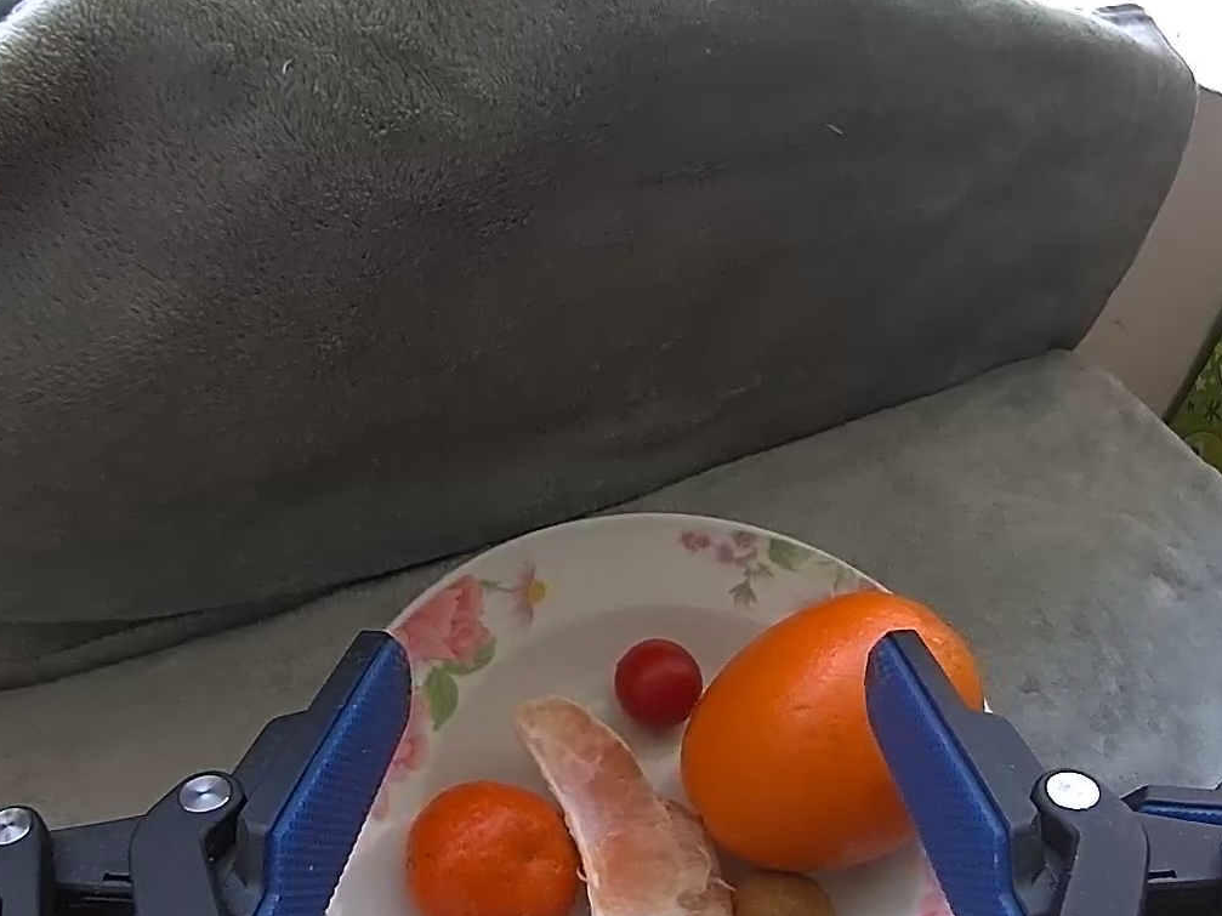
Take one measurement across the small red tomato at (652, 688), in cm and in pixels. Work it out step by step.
Physical span ≈ 2.3 cm
Opposite edges: (628, 713), (688, 653)
Span in pixels = √((688 − 628)² + (713 − 653)²) = 85 px
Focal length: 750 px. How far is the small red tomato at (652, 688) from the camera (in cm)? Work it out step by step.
Depth = focal length × physical span ÷ span in pixels = 750 × 2.3 ÷ 85 = 20.3 cm
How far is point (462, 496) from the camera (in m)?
0.232
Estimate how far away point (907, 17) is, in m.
0.187
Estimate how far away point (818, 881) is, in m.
0.168
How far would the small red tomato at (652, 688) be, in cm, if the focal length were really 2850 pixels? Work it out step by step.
Depth = focal length × physical span ÷ span in pixels = 2850 × 2.3 ÷ 85 = 77.1 cm
